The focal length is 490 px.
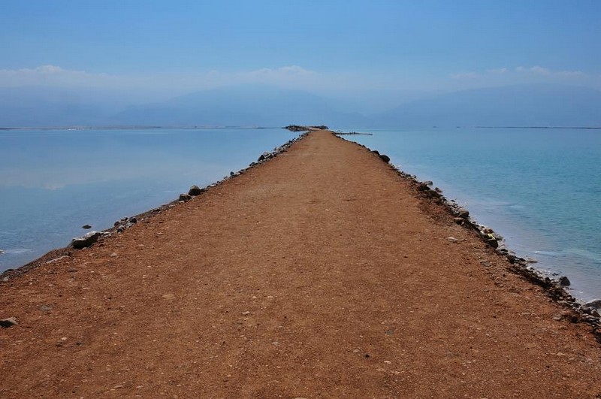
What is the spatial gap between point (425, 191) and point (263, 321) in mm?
10927

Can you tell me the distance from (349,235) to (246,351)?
4.85m

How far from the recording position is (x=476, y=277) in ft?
24.6

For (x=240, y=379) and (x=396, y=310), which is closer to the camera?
(x=240, y=379)

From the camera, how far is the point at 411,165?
34.2 metres

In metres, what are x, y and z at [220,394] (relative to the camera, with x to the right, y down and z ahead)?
(-0.71, 1.73, 4.33)

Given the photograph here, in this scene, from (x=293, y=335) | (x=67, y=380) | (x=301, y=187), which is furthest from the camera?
(x=301, y=187)

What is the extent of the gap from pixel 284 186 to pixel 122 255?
26.6ft

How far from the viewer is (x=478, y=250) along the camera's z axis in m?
9.03

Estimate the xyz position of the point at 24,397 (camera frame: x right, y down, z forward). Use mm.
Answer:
(-2400, 1724, 4234)

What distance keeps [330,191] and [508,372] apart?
1024 cm

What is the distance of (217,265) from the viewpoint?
7.73 meters

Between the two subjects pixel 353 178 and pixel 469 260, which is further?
pixel 353 178

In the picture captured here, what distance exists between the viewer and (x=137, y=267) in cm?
769

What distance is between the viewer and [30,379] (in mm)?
4508

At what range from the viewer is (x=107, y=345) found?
5.17 m

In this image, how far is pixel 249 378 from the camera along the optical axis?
4.59m

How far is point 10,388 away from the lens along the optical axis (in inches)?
173

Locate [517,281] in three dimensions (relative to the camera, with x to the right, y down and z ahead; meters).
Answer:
(3.32, 1.25, 7.44)

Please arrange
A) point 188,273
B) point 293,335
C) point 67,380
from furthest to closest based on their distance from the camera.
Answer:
point 188,273 → point 293,335 → point 67,380

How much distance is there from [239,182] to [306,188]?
3.13 meters

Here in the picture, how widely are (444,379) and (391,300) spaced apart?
6.03 feet
